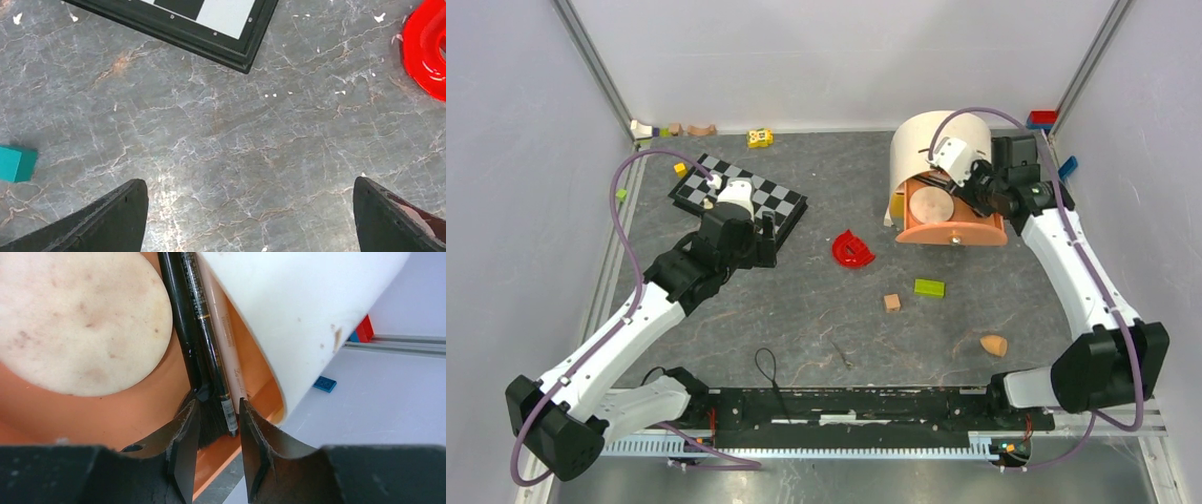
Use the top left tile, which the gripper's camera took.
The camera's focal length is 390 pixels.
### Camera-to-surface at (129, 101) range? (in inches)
13.5 inches

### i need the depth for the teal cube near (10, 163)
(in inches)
12.4 inches

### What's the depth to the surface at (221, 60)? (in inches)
13.3 inches

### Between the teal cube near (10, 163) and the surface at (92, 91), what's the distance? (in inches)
3.3 inches

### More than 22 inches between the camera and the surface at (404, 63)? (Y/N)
N

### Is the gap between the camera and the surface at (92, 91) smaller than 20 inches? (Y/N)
Y

